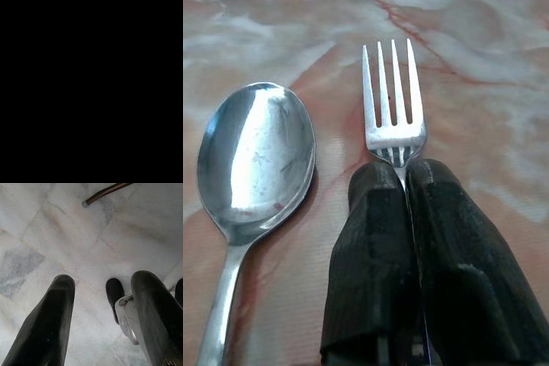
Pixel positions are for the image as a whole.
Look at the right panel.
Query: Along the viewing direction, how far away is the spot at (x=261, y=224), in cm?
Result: 9.6 cm
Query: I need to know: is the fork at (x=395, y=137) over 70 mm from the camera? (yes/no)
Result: Yes
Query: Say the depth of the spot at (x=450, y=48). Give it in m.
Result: 0.183 m
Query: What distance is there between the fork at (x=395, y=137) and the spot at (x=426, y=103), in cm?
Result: 3.2 cm
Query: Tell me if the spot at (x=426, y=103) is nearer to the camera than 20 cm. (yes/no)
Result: Yes
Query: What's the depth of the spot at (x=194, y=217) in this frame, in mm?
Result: 107 mm
